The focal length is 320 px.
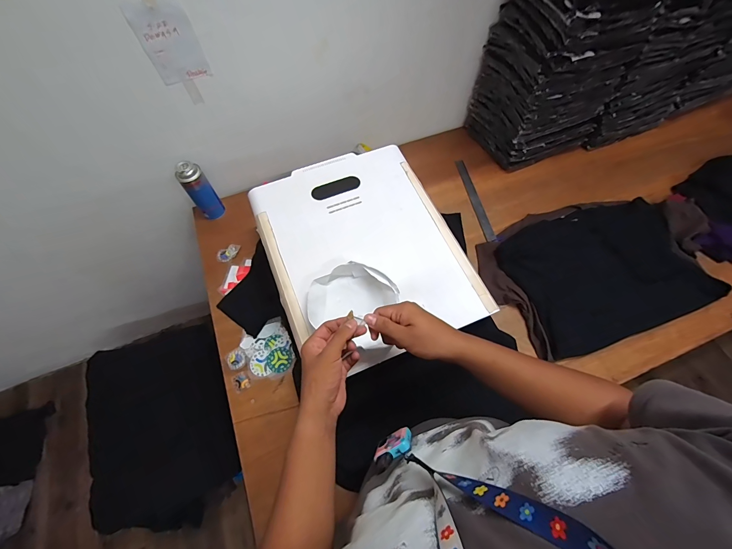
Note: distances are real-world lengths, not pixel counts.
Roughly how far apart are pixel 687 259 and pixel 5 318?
2529 millimetres

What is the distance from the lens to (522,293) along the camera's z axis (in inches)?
32.23

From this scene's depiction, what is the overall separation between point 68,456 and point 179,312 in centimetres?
72.8

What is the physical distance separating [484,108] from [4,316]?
2115 millimetres

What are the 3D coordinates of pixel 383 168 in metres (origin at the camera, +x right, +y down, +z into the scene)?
(0.044, -0.266, 0.803)

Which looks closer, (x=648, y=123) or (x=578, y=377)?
(x=578, y=377)

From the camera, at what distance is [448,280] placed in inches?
27.21

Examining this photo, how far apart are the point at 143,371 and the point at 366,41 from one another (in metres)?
1.122

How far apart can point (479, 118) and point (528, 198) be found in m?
0.308

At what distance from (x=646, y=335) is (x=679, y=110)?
32.49 inches

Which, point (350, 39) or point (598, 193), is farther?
point (598, 193)

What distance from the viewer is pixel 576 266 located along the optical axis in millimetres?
868

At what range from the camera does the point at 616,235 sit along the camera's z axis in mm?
876

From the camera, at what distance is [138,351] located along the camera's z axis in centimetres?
94.1

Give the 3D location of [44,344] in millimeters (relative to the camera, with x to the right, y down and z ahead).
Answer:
(-1566, 342, 1564)

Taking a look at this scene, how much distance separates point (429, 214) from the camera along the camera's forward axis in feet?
2.439

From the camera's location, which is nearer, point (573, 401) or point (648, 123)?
point (573, 401)

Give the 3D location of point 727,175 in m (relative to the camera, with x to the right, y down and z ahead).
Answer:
(1.038, -0.284, 0.921)

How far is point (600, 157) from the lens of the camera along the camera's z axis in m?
1.024

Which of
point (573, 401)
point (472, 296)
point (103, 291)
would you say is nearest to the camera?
point (573, 401)

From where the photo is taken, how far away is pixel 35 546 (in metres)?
1.248

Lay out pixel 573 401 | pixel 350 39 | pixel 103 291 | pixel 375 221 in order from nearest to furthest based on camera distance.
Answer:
1. pixel 573 401
2. pixel 375 221
3. pixel 350 39
4. pixel 103 291

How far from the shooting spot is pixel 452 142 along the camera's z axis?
3.519 ft
